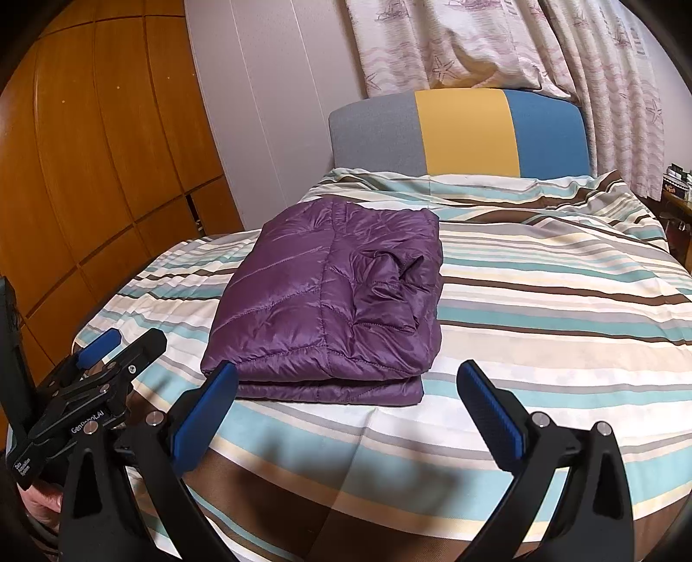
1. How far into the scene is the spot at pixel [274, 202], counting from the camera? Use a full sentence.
The range from the camera to the spot at pixel [274, 202] is 161.4 centimeters.
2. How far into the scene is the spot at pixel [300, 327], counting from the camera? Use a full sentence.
The range from the camera to the spot at pixel [300, 327] is 21.8 centimeters.
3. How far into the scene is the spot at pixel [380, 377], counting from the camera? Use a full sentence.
The range from the camera to the spot at pixel [380, 377] is 20.2 centimeters.
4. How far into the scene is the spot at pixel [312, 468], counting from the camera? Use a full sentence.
The range from the camera to the spot at pixel [312, 468] is 17.7 centimeters.
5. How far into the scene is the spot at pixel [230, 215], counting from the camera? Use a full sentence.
The range from the camera to the spot at pixel [230, 215] is 166.6 centimeters.
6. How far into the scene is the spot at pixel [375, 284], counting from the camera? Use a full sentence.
The range from the camera to the spot at pixel [375, 284] is 23.7 centimeters.
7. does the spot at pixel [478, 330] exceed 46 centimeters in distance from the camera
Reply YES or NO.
NO
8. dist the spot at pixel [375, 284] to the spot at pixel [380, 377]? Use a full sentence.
Measured in 3D, the distance from the spot at pixel [375, 284] to the spot at pixel [380, 377] is 8.3 centimeters.
